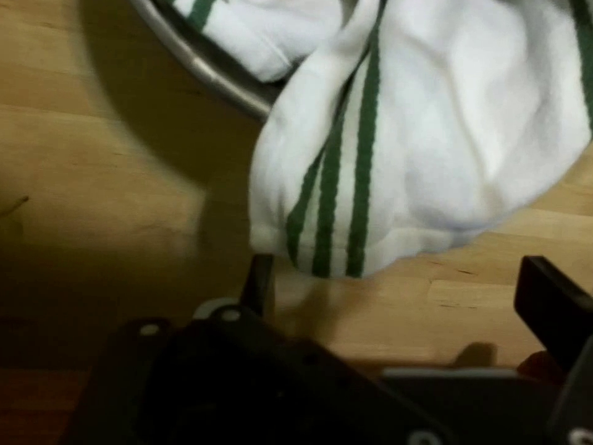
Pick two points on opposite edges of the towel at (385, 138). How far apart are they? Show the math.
True size ~ 12.3 cm
Endpoints: (259, 138), (592, 138)
Size in the image = 592 - 259 = 333 px
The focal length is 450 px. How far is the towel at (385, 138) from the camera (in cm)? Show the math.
Distance = focal length * true size / size in the image = 450 * 12.3 / 333 = 16.6 cm
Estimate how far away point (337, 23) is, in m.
0.180
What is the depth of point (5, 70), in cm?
25.8
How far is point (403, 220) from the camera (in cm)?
17.2
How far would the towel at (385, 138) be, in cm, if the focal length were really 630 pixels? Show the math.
Distance = focal length * true size / size in the image = 630 * 12.3 / 333 = 23.3 cm
